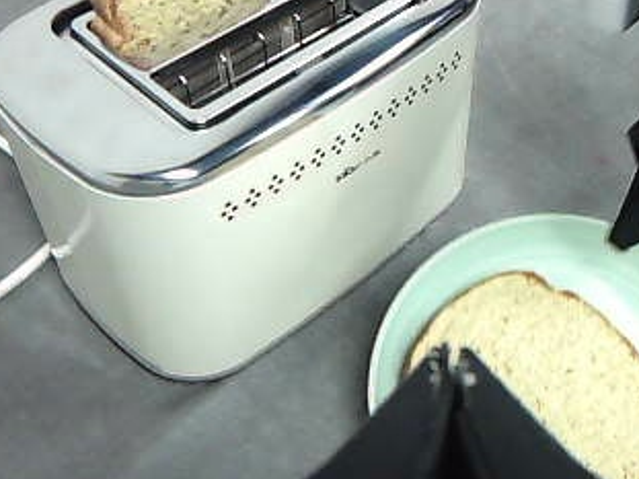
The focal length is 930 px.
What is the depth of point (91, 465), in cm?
50.3
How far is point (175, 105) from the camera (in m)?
0.432
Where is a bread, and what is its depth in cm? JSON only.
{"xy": [621, 414], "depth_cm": 50.6}
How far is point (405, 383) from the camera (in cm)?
11.8
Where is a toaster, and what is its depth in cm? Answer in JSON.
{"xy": [218, 188], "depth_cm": 42.3}
